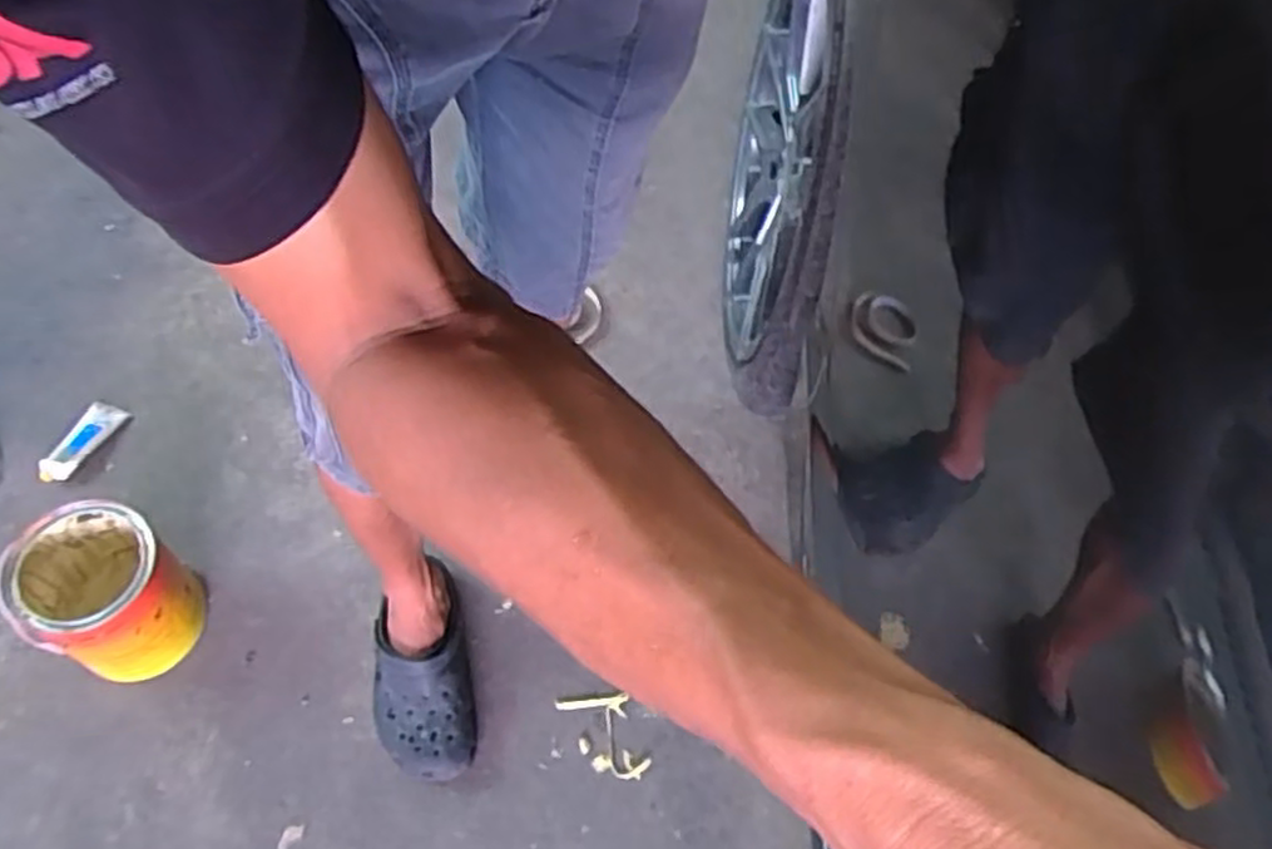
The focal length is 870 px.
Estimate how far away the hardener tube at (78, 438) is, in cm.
118.1
